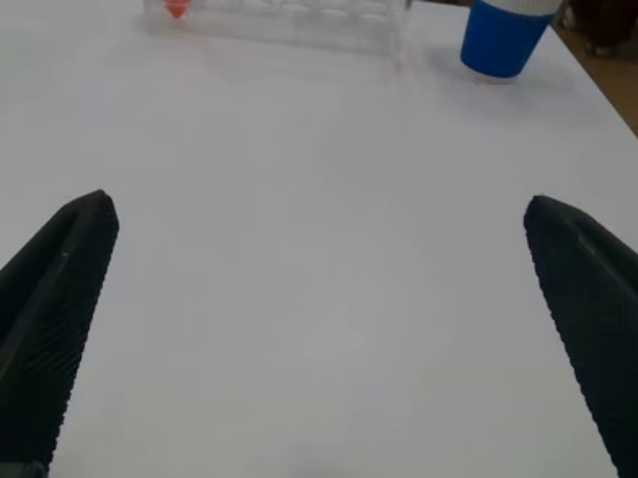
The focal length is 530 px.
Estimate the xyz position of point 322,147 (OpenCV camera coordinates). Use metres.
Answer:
(0.002, -0.068, 0.394)

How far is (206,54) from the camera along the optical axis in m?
0.468

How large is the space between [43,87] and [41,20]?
12.3 centimetres

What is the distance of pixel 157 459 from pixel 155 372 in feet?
0.135

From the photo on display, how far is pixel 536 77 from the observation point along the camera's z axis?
525 millimetres

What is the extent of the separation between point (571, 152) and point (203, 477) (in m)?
0.375

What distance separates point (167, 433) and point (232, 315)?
69 millimetres

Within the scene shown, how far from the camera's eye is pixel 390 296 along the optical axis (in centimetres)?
30.3

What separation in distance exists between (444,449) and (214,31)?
420 millimetres

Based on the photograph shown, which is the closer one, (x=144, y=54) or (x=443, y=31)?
(x=144, y=54)

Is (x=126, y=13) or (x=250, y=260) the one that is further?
(x=126, y=13)

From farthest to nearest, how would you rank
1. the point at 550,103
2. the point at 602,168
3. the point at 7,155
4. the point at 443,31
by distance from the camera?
1. the point at 443,31
2. the point at 550,103
3. the point at 602,168
4. the point at 7,155

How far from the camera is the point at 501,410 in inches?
10.37

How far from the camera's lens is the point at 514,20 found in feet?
1.486

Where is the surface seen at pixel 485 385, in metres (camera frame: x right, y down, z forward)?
(0.083, 0.073, 0.272)

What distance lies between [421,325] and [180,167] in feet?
0.617

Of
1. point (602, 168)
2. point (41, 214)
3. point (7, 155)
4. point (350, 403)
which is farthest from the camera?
point (602, 168)

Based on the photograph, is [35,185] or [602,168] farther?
[602,168]

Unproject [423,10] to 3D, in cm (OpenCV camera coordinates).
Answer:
(11.8, -26.0, 60.7)

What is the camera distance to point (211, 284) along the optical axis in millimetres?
288

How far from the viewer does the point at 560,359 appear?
290mm

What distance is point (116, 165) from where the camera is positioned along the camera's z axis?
13.60 inches

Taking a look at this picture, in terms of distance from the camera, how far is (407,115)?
442mm
